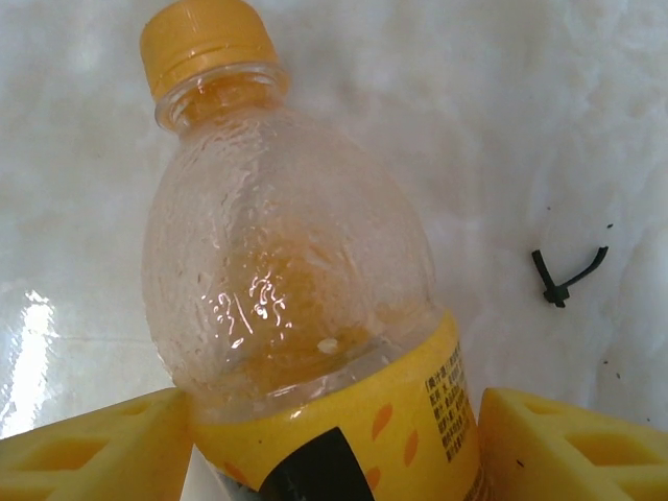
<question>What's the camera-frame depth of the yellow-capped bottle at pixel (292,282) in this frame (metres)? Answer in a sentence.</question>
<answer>I'd estimate 0.08 m.</answer>
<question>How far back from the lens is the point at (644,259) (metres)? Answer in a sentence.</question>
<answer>The point at (644,259) sits about 0.15 m away.</answer>
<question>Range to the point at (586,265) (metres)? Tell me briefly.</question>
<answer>Roughly 0.14 m from the viewpoint.</answer>
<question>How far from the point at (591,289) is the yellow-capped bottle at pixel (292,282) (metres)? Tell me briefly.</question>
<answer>Estimated: 0.12 m.</answer>
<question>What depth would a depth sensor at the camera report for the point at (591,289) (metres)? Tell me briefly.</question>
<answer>0.14 m or so.</answer>
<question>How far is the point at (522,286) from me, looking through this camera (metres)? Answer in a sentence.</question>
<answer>I'd estimate 0.14 m.</answer>
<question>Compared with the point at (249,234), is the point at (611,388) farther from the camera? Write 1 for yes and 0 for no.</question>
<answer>1</answer>
